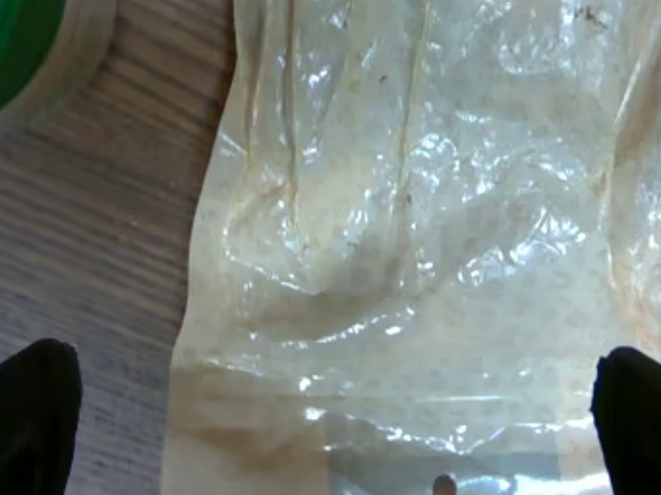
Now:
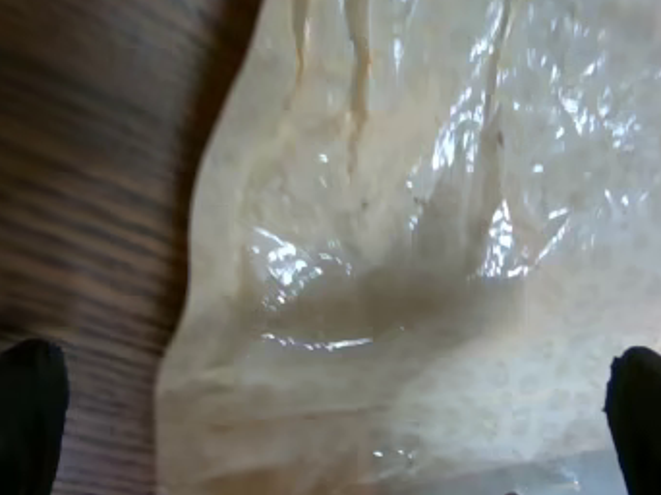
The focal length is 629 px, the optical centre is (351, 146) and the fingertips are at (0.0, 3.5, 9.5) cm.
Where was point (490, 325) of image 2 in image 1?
[407, 337]
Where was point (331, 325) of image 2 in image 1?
[290, 331]
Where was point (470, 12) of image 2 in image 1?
[379, 110]
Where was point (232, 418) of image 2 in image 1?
[222, 392]
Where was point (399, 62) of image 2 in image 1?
[319, 149]
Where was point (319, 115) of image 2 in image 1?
[269, 185]
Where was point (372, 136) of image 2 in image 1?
[303, 200]
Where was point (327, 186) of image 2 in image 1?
[280, 234]
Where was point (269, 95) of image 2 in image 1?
[233, 174]
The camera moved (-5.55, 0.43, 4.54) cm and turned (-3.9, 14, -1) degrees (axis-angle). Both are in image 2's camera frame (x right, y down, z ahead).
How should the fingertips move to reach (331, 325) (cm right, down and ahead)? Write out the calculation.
Same point in image 1: (290, 331)
Lens distortion: small
Without the rotation = (290, 331) rotated by (3.9, -14, 1) degrees = (127, 292)
Shift in x = 127 - 331 = -204 px
Pixels from centre = 127 - 351 = -224 px
Depth = (focal length * move right - pixels from centre * move ahead) / shift = (629 * (-5.55) - (-224) * 4.54) / (-204) = (-3490.95 - (-1016.96)) / (-204) = -2473.99 / (-204) = 12.1 cm
Right of the camera = (x - centre x) * depth / focal length = (331 - 351) * 12.1 / 629 = -0.4 cm
Down from the camera = (y - centre y) * depth / focal length = (325 - 146) * 12.1 / 629 = 3.4 cm
From the fingertips = (right, down, depth) - fingertips = (-0.4, 3.4, 12.1) - (0.0, 3.5, 9.5) = (-0.4, -0.1, 2.6) cm
Would the fingertips close on that exact spot? no
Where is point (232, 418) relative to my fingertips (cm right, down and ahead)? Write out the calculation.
Same point in image 1: (222, 392)
Lens distortion: small
Without the rotation = (222, 392) rotated by (3.9, -14, 1) degrees = (51, 358)
Shift in x = 51 - 232 = -181 px
Pixels from centre = 51 - 351 = -300 px
Depth = (focal length * move right - pixels from centre * move ahead) / shift = (629 * (-5.55) - (-300) * 4.54) / (-181) = (-3490.95 - (-1362)) / (-181) = -2128.95 / (-181) = 11.8 cm
Right of the camera = (x - centre x) * depth / focal length = (232 - 351) * 11.8 / 629 = -2.2 cm
Down from the camera = (y - centre y) * depth / focal length = (418 - 146) * 11.8 / 629 = 5.1 cm
From the fingertips = (right, down, depth) - fingertips = (-2.2, 5.1, 11.8) - (0.0, 3.5, 9.5) = (-2.2, 1.6, 2.3) cm
Would the fingertips close on that exact spot? no
